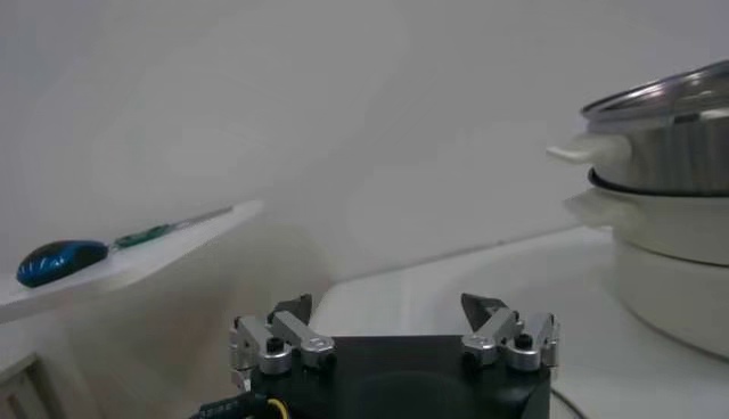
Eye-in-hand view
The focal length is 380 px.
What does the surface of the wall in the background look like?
Plain and smooth

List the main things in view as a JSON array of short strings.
["robot gripper", "screwdriver", "white shelf", "stacked cookware with a glass lid", "white tabletop", "wall", "cable"]

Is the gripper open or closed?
The gripper is open, with a wide gap between its two fingers.

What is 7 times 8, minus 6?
50

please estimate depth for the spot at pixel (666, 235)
29.7 centimetres

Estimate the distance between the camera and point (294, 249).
74.5 centimetres

